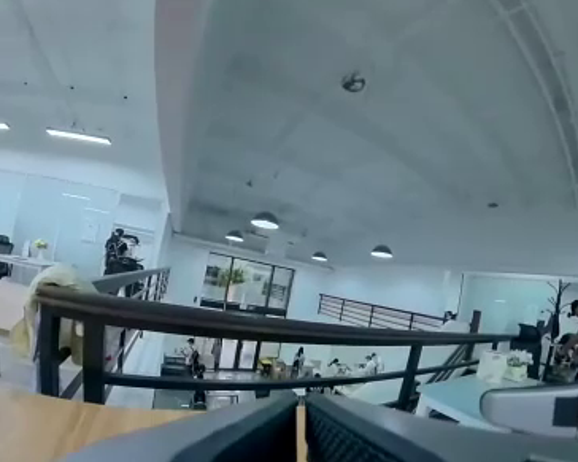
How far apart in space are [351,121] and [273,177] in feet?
7.075

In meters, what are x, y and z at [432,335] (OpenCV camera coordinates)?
(0.782, 0.542, 1.083)

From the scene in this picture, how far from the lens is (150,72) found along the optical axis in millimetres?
2900

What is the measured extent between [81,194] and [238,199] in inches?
135.57

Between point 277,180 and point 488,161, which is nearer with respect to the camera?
point 488,161

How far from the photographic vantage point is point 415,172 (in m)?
3.930

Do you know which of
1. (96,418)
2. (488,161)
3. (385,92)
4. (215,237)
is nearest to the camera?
(96,418)

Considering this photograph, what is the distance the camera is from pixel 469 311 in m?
4.459

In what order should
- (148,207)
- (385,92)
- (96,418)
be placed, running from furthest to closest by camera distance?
(148,207) → (385,92) → (96,418)

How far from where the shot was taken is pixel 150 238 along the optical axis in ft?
14.710

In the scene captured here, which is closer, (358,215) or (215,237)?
(358,215)

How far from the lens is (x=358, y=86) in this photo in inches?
73.88

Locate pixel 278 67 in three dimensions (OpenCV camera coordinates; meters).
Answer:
(-0.127, -1.946, 2.652)

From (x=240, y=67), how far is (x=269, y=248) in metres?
5.022

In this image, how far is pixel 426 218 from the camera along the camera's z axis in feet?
16.792

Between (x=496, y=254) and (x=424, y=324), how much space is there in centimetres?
222.7

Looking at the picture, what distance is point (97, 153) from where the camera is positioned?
391.4cm

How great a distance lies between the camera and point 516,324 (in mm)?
3499

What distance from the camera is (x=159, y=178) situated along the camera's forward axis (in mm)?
4524

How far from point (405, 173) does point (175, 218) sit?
4.763 meters

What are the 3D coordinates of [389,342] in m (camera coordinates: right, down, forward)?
(0.456, 0.487, 0.940)

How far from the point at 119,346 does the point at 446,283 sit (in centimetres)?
613.7

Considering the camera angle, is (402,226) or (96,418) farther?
(402,226)
